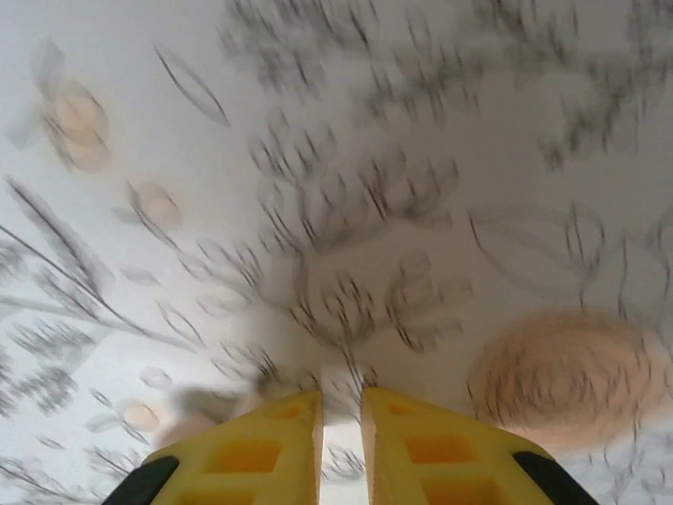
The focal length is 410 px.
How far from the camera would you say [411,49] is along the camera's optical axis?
0.205ft

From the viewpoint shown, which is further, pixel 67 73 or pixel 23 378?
pixel 23 378

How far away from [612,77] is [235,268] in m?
0.07

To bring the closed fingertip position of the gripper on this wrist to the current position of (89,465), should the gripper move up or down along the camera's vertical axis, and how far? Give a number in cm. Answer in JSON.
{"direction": "down", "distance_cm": 2.1}

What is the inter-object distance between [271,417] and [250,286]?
0.03 metres

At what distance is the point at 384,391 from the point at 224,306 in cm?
3.8

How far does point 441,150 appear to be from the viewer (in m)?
0.07

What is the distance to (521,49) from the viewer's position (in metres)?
0.06

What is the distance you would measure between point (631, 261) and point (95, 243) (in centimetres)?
10.1

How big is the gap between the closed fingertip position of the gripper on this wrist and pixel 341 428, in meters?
0.006

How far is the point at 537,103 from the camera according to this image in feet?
0.21

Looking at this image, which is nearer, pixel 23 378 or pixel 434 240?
pixel 434 240

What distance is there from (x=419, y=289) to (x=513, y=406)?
0.04m

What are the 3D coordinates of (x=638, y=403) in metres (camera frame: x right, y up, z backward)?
(0.064, -0.032, -0.087)

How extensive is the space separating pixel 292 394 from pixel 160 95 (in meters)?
0.07

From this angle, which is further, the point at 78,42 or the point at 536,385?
the point at 536,385

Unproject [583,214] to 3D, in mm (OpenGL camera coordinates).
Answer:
(42, 7, -71)

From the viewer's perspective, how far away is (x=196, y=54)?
0.07 m

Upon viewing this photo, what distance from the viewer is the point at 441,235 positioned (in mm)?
74

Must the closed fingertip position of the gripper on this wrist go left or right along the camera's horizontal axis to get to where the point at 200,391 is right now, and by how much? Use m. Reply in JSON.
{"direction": "left", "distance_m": 0.033}

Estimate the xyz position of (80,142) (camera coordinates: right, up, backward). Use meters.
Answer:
(-0.046, 0.019, -0.072)

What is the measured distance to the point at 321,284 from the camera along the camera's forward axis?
8.0 centimetres

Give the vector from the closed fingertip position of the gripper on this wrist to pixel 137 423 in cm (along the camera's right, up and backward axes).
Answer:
(-5.1, -0.6, -0.6)

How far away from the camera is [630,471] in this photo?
9.5 cm

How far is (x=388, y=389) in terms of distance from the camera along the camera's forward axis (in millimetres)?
89
